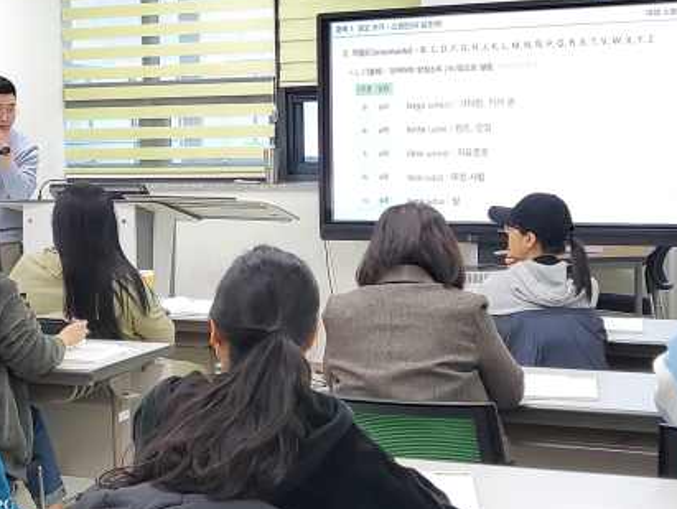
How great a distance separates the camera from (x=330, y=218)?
5706mm

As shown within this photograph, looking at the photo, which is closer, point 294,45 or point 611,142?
point 611,142

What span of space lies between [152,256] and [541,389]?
2.35 m

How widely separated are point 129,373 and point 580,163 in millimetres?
2370

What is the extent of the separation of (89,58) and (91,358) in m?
4.00

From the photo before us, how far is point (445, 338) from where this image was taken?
2.67m

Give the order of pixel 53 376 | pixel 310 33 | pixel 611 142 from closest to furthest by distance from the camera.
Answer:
pixel 53 376 < pixel 611 142 < pixel 310 33

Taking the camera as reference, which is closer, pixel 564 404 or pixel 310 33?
pixel 564 404

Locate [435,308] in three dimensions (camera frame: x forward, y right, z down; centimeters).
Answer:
(267, 22, 13)

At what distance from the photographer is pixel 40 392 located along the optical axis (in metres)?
3.66

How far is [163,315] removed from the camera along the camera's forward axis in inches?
155

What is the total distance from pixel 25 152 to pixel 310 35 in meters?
1.78

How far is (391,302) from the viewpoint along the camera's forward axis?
106 inches

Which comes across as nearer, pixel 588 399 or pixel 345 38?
pixel 588 399

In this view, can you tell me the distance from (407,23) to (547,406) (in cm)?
302

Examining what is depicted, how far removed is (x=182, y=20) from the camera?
22.3 feet

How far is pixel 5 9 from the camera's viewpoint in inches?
257

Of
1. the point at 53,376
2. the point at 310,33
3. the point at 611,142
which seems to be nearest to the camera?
the point at 53,376

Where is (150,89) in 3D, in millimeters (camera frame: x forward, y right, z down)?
(6914, -1157, -1016)

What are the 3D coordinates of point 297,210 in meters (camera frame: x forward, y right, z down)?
(6.36, -0.23, -0.25)

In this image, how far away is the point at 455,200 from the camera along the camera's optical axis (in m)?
5.41

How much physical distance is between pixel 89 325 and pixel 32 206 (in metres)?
1.06

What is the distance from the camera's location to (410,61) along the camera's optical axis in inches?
214
